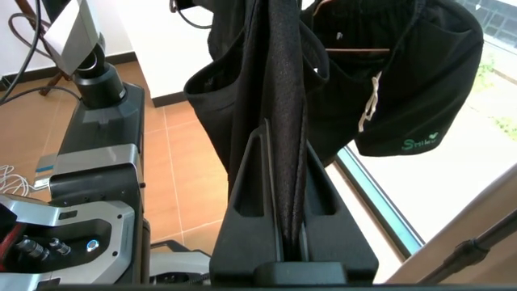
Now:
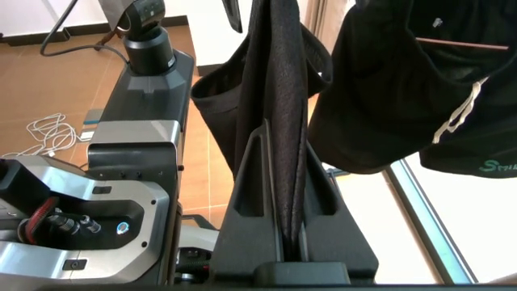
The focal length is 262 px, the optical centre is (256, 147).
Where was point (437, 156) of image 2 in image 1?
[367, 143]
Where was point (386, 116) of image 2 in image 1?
[318, 116]
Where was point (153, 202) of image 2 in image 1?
[120, 216]
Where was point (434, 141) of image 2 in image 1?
[359, 130]
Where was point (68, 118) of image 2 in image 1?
[17, 168]
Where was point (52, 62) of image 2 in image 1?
out of view
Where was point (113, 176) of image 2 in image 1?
[77, 201]
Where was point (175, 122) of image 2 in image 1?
[132, 145]
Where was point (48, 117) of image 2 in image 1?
out of view
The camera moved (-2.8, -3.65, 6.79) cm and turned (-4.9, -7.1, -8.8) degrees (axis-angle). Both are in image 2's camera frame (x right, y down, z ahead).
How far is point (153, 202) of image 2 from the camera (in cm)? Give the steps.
In image 1: (120, 216)
Lens distortion: small
Corrected for the turn = (120, 216) rotated by (4.9, 7.1, 8.8) degrees = (154, 172)
Shift in y = 172 - 202 = -30 px
Pixels from centre = 172 - 147 = 25 px
Depth = (focal length · move down - pixels from centre · move ahead) / shift = (262 · (-3.65) - 25 · 6.79) / (-30) = (-956.3 - 169.75) / (-30) = -1126.05 / (-30) = 37.5 cm
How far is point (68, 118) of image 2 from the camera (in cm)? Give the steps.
In image 1: (17, 168)
Lens distortion: small
Corrected for the turn = (17, 168) rotated by (4.9, 7.1, 8.8) degrees = (71, 114)
Shift in y = 114 - 118 = -4 px, too small to triangulate
Estimated depth ≈ 172.2 cm
